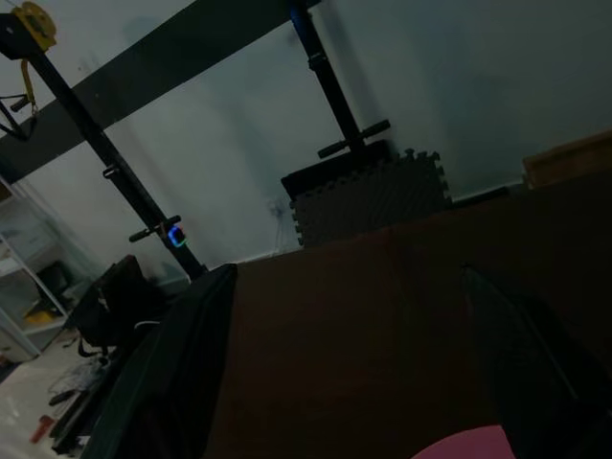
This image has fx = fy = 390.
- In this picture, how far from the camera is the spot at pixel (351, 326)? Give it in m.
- 0.386 meters
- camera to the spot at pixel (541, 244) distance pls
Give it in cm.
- 35.9 centimeters
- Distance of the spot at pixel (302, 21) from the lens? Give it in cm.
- 100.3 centimeters
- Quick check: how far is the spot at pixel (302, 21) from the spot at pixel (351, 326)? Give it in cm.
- 89.0 centimeters
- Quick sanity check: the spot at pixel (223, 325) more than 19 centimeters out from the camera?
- nope
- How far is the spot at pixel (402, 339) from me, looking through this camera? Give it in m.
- 0.340 meters
